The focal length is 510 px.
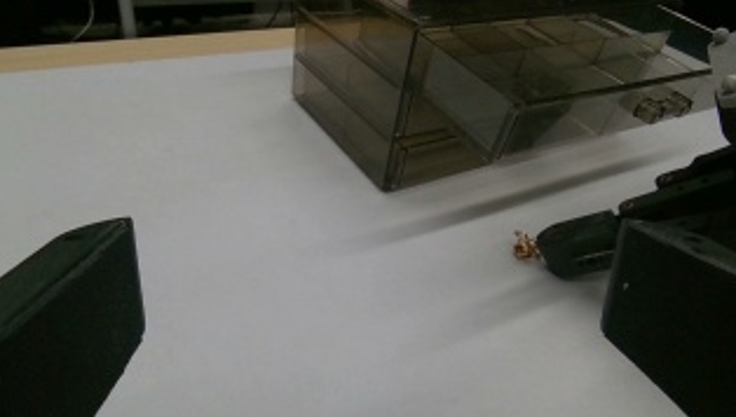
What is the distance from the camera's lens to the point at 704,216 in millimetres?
238

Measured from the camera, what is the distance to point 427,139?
31.5 cm

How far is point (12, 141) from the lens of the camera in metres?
0.31

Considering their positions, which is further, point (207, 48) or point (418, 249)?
point (207, 48)

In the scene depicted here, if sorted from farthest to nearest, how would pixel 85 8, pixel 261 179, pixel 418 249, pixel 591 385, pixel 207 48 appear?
pixel 85 8 > pixel 207 48 > pixel 261 179 > pixel 418 249 > pixel 591 385

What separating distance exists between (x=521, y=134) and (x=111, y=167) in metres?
0.23

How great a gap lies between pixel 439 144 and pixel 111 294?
0.868ft

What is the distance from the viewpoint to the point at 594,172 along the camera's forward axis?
0.39 metres

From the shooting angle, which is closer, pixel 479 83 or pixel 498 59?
pixel 479 83

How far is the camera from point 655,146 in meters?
0.43

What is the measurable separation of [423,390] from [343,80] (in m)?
0.20

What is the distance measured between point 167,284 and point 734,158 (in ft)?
0.89

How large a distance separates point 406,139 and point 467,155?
0.205 ft

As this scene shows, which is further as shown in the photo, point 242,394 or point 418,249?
point 418,249

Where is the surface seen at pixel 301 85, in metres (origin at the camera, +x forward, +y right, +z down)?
(0.382, -0.050, -0.091)

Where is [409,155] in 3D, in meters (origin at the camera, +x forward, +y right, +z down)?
(0.315, 0.024, -0.032)

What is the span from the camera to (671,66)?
14.54 inches

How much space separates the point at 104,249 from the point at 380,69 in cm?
24.1

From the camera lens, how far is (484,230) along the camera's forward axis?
0.31 metres

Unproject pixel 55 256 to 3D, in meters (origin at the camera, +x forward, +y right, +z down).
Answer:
(0.075, -0.048, 0.007)

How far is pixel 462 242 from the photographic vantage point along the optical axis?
30.0 cm

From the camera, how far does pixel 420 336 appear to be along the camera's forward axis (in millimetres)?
241

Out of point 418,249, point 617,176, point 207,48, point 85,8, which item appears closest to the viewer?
point 418,249
